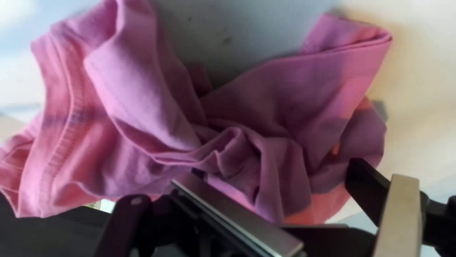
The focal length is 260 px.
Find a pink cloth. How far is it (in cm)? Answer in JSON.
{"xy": [221, 142], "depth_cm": 12.6}
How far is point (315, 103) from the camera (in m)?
0.138
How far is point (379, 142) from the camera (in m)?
0.157
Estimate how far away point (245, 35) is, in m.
0.123
